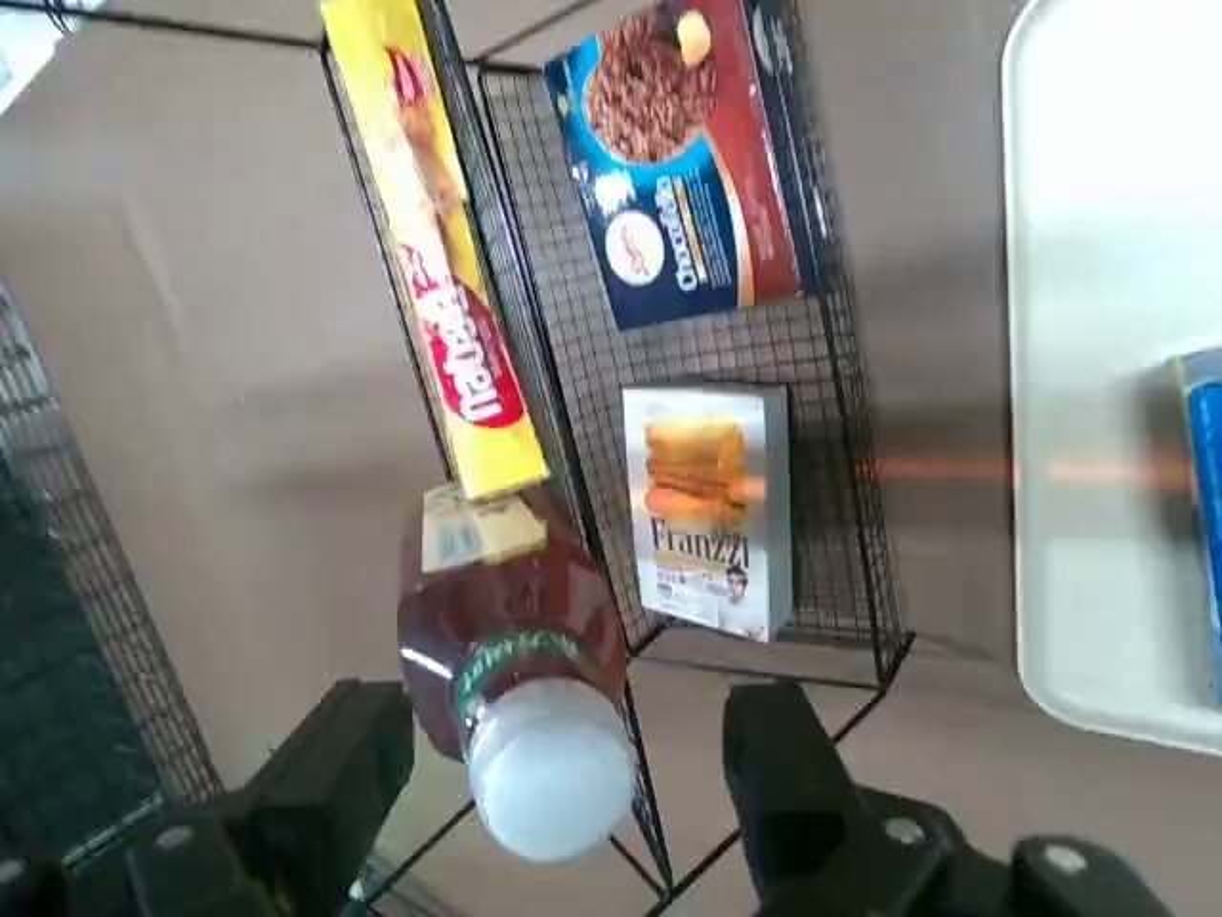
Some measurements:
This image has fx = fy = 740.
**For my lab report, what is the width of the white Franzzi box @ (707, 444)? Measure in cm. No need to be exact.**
10 cm.

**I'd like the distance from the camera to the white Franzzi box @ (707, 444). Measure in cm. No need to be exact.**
44 cm.

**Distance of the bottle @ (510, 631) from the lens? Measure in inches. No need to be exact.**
9 in.

